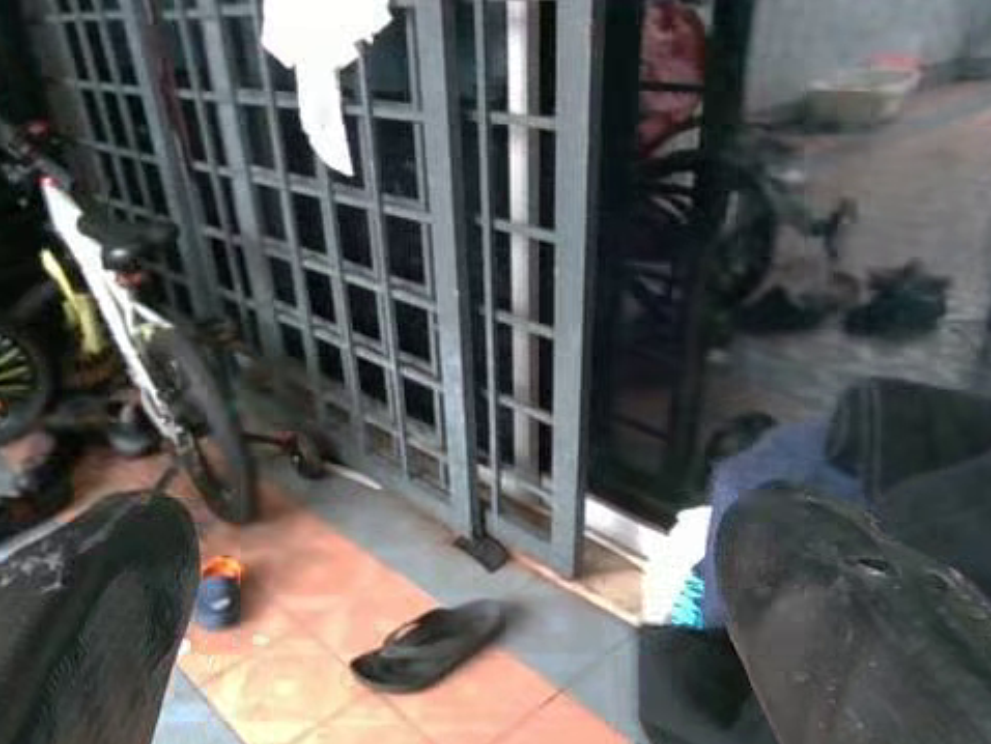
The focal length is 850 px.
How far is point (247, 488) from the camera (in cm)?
140.6
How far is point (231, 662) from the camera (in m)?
1.270
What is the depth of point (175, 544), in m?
0.090
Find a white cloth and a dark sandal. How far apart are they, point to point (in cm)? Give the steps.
White cloth: pixel (328, 46), depth ~ 115.9 cm
Dark sandal: pixel (428, 641), depth ~ 121.4 cm
Offset in the image plane ~ 83.7 cm
Depth offset = 121.4 - 115.9 = 5.5 cm
Total distance = sqrt(offset in the image plane**2 + depth offset**2) = sqrt(83.7**2 + 5.5**2) = 83.9 cm
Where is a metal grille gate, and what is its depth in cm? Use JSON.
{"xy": [428, 220], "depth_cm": 119.7}
